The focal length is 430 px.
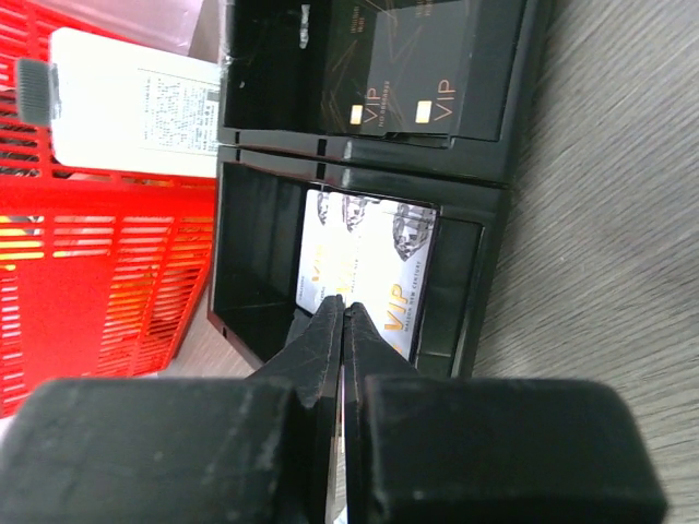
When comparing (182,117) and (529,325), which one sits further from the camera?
(182,117)

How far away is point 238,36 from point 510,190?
0.607 feet

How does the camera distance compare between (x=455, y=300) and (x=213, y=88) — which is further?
(x=213, y=88)

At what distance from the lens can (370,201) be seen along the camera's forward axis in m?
0.246

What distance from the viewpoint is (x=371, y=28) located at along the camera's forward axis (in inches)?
9.64

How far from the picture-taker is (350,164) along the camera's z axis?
0.548 feet

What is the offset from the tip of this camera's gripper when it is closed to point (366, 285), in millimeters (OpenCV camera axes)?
(12, -4, 100)

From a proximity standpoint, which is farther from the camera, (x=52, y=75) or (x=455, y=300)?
(x=52, y=75)

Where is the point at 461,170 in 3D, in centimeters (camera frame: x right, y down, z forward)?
(4.1, -3.4, 16.0)

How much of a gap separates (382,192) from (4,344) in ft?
1.452

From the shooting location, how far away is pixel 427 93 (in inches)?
8.34

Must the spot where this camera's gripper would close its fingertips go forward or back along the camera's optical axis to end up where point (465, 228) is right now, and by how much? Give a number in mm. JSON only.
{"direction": "forward", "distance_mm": 19}

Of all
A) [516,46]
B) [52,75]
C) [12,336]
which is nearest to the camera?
[516,46]

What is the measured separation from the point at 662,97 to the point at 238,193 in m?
0.222

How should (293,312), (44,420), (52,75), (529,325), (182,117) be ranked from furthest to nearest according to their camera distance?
(293,312), (182,117), (52,75), (529,325), (44,420)

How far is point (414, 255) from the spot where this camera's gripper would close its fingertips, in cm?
7.9

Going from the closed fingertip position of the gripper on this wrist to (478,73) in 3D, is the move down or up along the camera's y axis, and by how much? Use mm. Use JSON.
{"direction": "up", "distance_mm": 86}

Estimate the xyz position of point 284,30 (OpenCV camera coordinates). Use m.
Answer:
(-0.041, -0.143, 0.263)

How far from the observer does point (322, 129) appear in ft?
0.911

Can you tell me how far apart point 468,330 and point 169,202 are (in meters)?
0.296

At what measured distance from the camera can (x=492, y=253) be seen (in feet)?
0.564

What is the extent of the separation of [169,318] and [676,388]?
0.515m

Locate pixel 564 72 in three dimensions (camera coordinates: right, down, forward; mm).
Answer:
(87, -77, 173)

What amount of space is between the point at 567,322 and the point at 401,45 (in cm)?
16.2

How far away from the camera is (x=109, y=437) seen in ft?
0.105

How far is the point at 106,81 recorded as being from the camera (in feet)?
0.782

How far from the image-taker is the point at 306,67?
27.8 cm
